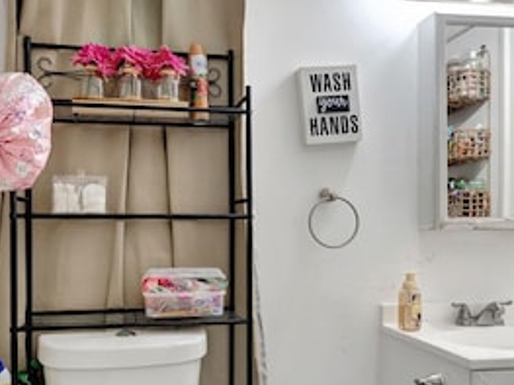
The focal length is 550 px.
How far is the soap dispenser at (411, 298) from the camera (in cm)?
174.8
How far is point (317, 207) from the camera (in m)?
1.803
